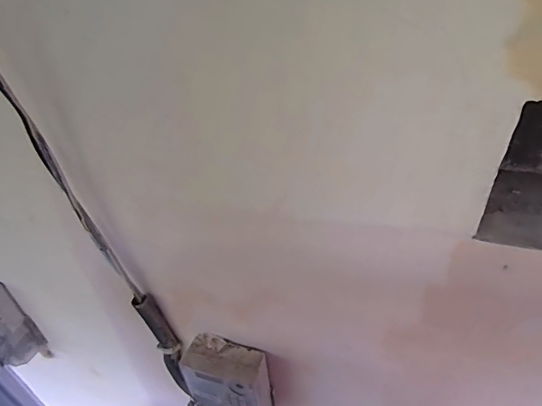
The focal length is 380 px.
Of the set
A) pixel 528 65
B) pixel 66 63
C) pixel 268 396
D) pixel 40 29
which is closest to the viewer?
pixel 528 65

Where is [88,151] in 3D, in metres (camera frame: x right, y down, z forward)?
(-0.206, -0.056, 0.429)

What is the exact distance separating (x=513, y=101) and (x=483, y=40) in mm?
46

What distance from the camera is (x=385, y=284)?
1.286ft

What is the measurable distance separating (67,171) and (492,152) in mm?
426

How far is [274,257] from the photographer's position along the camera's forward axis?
16.81 inches

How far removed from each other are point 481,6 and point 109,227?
0.432 metres

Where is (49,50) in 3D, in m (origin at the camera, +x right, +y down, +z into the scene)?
(-0.204, -0.139, 0.357)

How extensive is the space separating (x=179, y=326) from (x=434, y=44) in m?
0.496

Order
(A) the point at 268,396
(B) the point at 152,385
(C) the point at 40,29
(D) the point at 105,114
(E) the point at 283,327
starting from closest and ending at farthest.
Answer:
1. (C) the point at 40,29
2. (D) the point at 105,114
3. (E) the point at 283,327
4. (A) the point at 268,396
5. (B) the point at 152,385

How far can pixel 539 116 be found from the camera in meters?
0.377

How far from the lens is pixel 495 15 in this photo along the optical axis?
246 millimetres

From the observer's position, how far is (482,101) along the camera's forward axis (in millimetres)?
272

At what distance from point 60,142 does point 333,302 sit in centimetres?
35.2

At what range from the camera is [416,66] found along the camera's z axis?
278mm

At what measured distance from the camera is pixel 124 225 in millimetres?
468

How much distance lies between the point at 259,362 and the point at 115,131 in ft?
1.171

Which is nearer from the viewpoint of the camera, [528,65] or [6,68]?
[528,65]

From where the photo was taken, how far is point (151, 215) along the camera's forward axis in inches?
18.15

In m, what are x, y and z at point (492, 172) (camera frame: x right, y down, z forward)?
(0.168, -0.022, 0.295)

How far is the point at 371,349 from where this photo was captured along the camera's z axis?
1.523 feet

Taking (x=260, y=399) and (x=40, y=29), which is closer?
(x=40, y=29)

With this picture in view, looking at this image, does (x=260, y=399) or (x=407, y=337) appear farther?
(x=260, y=399)
